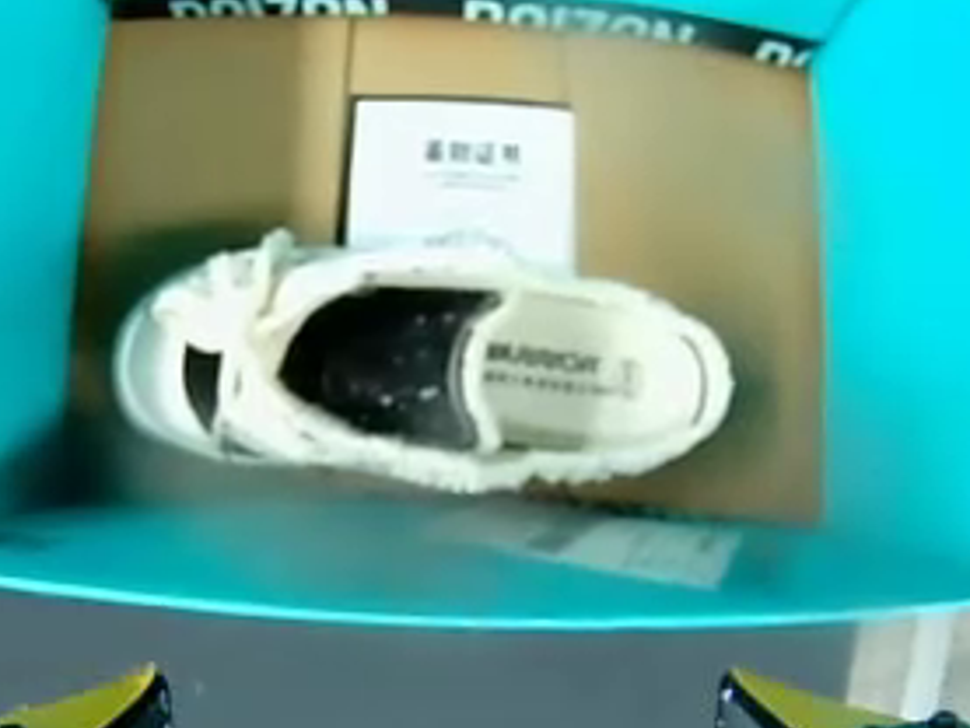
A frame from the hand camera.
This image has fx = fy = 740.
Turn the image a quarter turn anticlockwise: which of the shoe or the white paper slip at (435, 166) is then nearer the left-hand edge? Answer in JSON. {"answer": "the white paper slip"}
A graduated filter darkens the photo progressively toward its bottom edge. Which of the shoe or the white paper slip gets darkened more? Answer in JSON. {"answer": "the shoe"}
